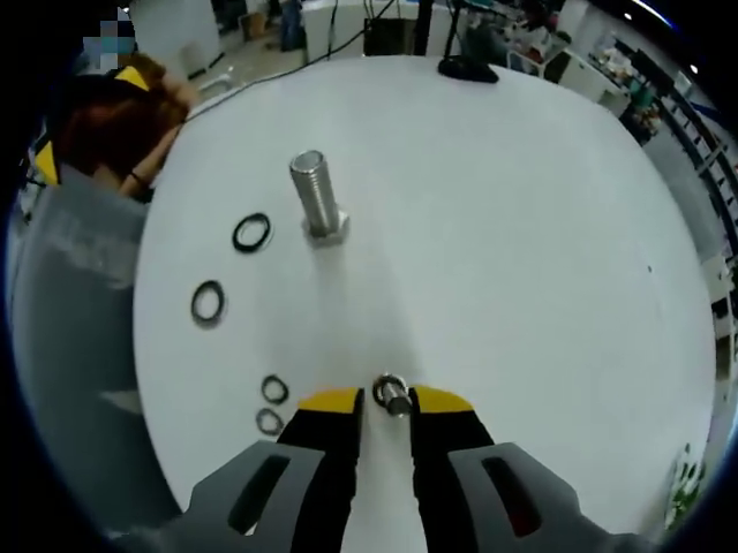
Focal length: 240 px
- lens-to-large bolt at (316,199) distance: 0.127 m
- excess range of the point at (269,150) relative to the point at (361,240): 0.033 m
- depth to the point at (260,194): 0.182 m
